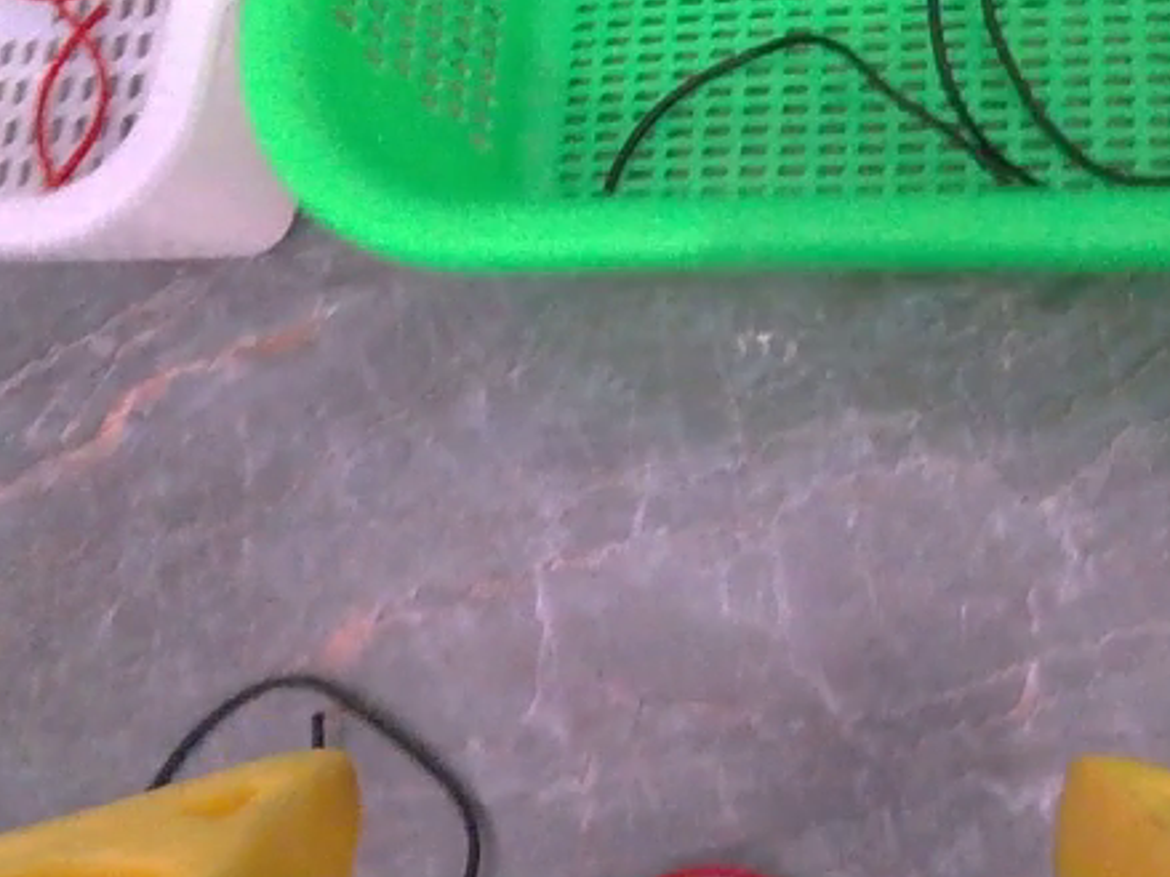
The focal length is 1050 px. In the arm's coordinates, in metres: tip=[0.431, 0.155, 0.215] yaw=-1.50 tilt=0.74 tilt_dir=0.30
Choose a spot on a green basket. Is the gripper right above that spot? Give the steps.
Green basket: at (779, 238)
Where the gripper would land: (860, 729)
Offset right in the picture ≈ -0.006 m
Offset up in the picture ≈ 0.098 m
Picture right, in the arm's axes = (cos(yaw), sin(yaw)) = (cos(-1.50), sin(-1.50)) = (0.071, -0.997)
Picture up, in the arm's axes = (-sin(yaw), cos(yaw)) = (0.997, 0.071)
Move = offset right * picture right + offset up * picture up = -0.006 * (0.071, -0.997) + 0.098 * (0.997, 0.071) = (0.097, 0.013) m
Target = tip + move = (0.431, 0.155) + (0.097, 0.013) = (0.528, 0.168) m
Distance to move = sqrt(0.097^2 + 0.013^2) = 0.098 m
Lined up (within 0.02 m)? 0.098 >= 0.02, so no
